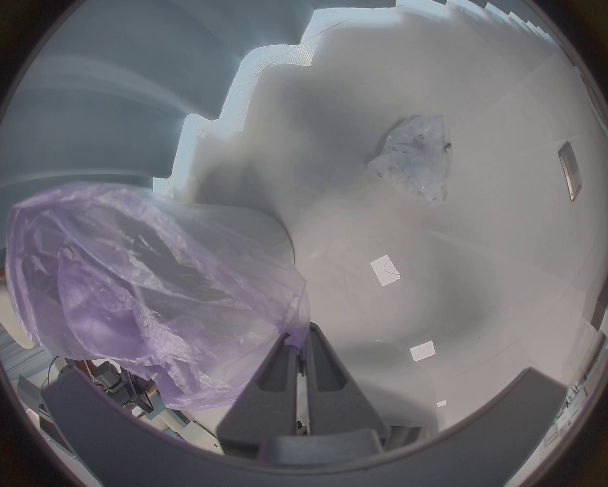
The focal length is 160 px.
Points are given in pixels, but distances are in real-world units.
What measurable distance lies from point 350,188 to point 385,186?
54 millimetres

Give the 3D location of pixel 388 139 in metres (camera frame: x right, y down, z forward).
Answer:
(0.119, -0.145, 0.187)

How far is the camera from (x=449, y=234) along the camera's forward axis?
0.630ft

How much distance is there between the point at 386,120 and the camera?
0.20 m

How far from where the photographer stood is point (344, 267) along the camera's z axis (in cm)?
26.8

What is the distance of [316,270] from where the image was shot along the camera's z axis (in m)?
0.29

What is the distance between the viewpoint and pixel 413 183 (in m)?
0.16

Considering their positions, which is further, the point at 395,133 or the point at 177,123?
the point at 177,123

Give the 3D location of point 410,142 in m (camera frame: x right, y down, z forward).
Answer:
(0.135, -0.127, 0.162)

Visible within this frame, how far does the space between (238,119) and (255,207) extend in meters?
0.21

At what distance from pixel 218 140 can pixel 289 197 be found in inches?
9.39

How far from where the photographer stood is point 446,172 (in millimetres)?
144

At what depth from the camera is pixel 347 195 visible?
0.807 feet

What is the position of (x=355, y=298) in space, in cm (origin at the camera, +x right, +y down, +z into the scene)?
(9.0, 9.3, 26.6)

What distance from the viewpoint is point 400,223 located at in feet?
0.72

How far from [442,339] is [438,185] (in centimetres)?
25.8

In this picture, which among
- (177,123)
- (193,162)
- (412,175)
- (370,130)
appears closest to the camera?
(412,175)

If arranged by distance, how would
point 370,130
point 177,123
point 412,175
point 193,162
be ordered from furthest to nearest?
point 193,162 > point 177,123 > point 370,130 > point 412,175

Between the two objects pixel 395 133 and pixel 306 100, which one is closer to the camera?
pixel 395 133

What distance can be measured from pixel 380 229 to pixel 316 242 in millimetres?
106

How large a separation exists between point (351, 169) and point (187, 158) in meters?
0.43

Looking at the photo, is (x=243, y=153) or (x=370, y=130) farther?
(x=243, y=153)

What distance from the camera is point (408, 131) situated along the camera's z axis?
6.44 inches
